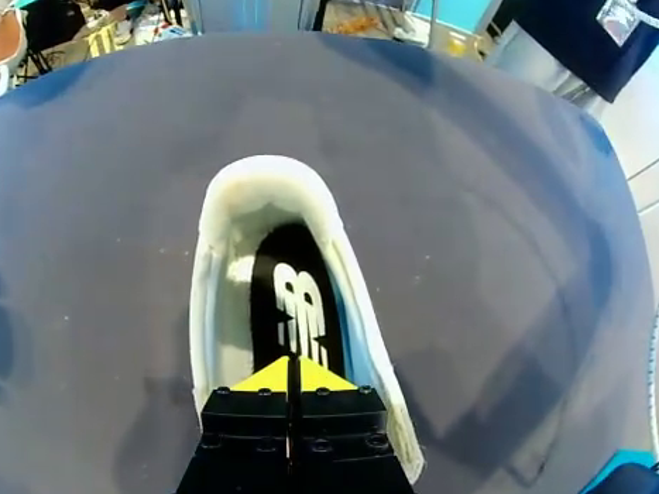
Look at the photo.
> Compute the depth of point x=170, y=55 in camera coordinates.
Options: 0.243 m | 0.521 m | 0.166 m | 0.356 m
0.243 m
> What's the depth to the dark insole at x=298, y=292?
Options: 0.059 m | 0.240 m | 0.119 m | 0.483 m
0.119 m
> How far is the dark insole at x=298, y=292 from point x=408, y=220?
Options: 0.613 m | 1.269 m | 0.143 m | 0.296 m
0.143 m
